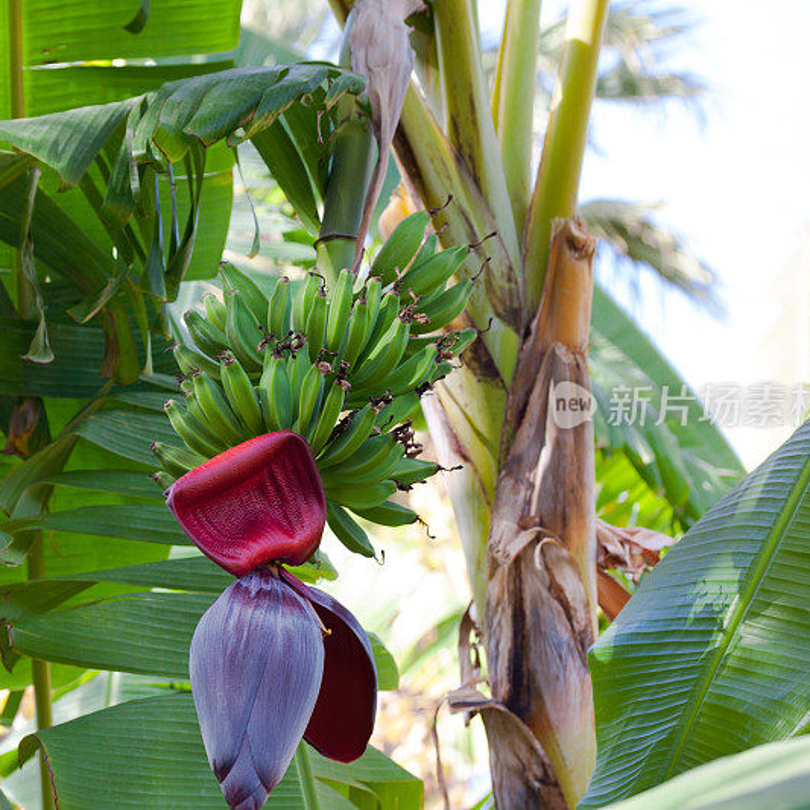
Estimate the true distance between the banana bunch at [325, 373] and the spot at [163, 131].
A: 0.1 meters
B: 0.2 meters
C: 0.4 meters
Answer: C: 0.4 meters
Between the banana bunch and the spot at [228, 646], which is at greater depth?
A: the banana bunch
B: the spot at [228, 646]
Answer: A: the banana bunch
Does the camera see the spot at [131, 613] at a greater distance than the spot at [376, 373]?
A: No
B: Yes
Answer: B: Yes
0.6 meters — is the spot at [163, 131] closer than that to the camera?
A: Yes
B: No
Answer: B: No
